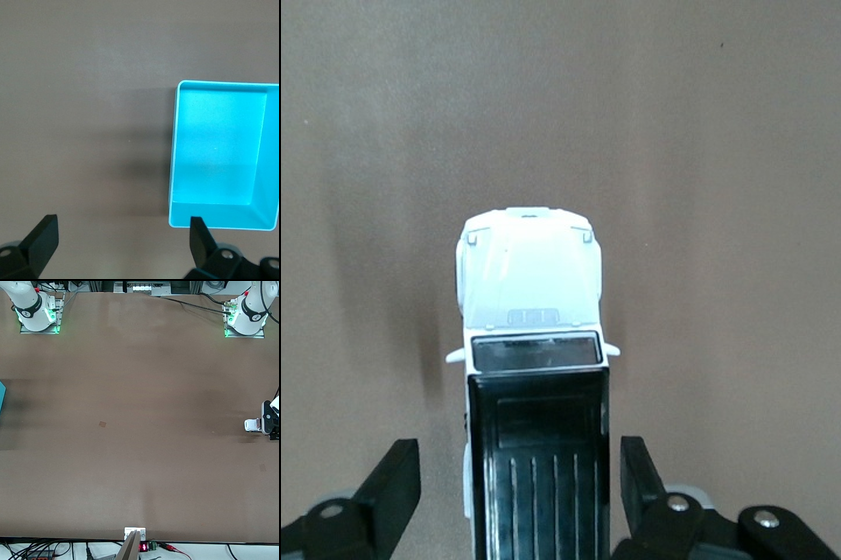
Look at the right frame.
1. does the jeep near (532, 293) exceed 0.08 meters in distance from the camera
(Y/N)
Y
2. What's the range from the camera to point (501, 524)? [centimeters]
13.4 centimeters
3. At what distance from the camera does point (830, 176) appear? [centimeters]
19.8 centimeters
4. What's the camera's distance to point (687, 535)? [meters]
0.099 meters
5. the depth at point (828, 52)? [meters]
0.193 meters
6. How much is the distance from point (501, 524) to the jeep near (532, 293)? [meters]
0.071 meters
